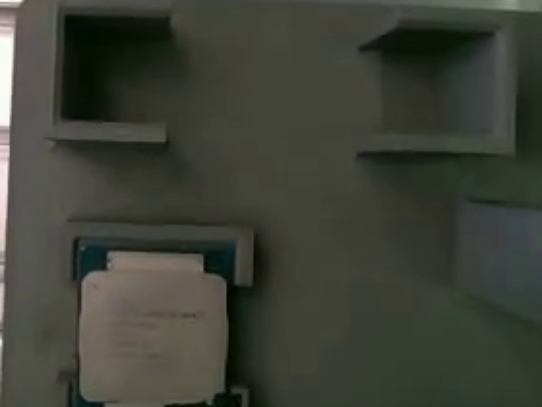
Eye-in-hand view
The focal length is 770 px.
What is the distance between the camera and the spot at x=539, y=202 in millimeters?
260
What is the distance between the camera and the spot at x=448, y=361 in millimeters?
258
What is the distance between the camera and the spot at x=2, y=291 in millimeters?
232
What is the distance between the camera and the spot at x=362, y=307 in millimeters?
252
What is the distance between the camera and the spot at x=301, y=311 in millimeters?
249
What is the distance between the camera and the spot at x=314, y=305 in millimeters?
249
The spot at x=302, y=80: less than 500 millimetres from camera? (Y/N)
Y
